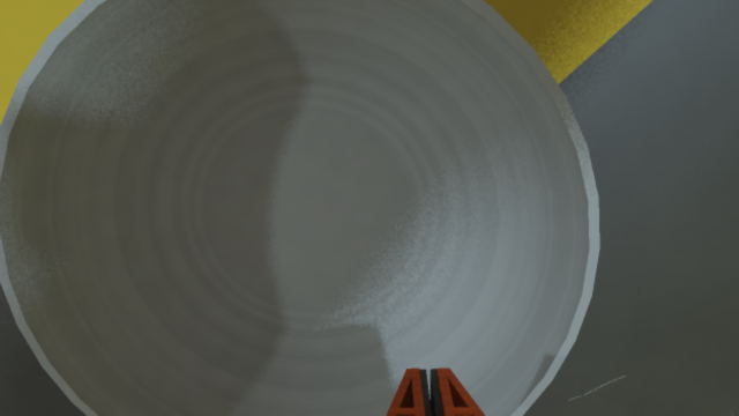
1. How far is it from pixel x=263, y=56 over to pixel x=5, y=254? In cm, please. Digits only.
9.8
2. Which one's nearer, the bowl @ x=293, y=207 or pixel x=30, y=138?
pixel x=30, y=138
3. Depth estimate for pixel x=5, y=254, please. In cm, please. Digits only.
16.8
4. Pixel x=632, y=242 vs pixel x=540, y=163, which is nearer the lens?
pixel x=540, y=163
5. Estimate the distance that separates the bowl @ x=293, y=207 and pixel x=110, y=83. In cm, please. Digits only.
7.3
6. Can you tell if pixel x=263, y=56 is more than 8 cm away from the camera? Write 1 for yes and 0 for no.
1
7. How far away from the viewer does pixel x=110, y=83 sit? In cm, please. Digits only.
17.1
